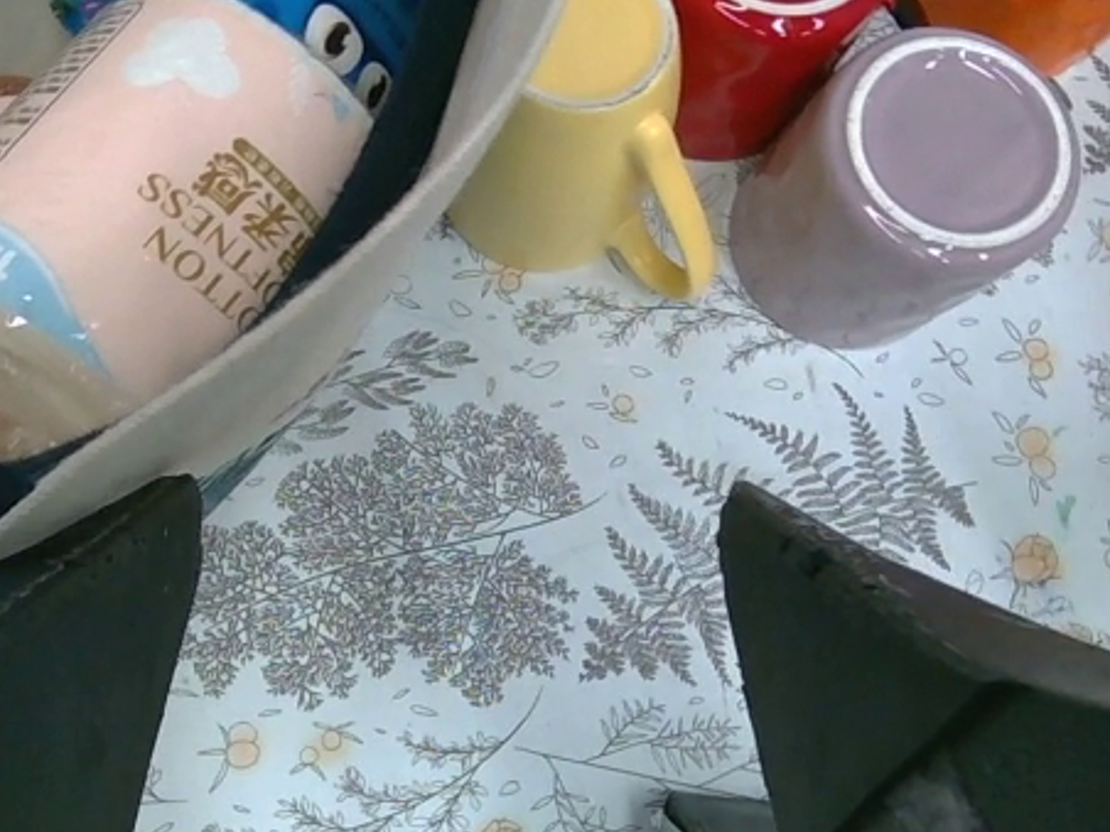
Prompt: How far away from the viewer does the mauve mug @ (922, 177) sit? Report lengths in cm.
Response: 28.9 centimeters

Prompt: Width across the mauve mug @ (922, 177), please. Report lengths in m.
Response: 0.080 meters

